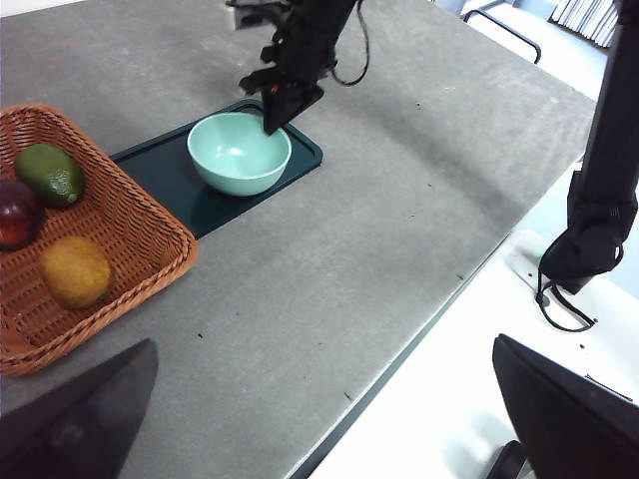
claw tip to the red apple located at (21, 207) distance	433 mm.
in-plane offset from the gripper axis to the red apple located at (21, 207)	Left: 293 mm, down: 52 mm.
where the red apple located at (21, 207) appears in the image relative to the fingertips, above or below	Above.
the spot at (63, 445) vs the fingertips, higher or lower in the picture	Lower.
